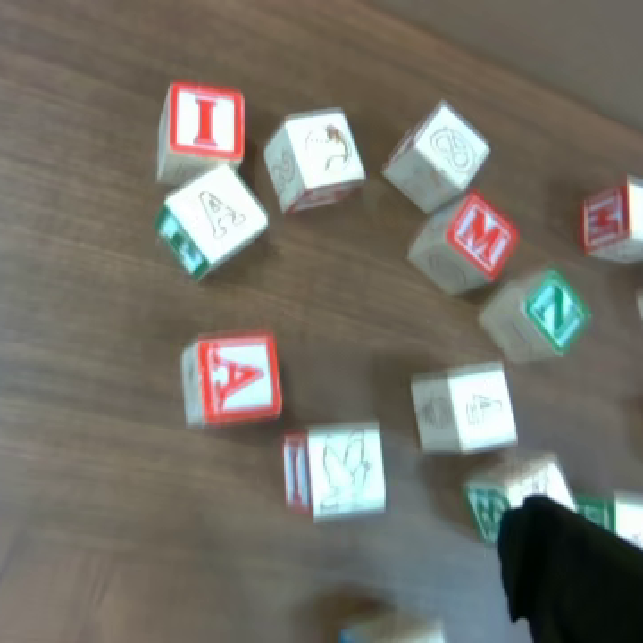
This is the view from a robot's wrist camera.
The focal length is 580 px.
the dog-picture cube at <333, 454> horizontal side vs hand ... right
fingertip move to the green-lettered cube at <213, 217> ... left: 0.6 inches; up: 0.5 inches; forward: 5.6 inches
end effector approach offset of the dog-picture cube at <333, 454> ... 4.0 inches
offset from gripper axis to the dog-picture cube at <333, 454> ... right: 1.1 inches; down: 2.6 inches
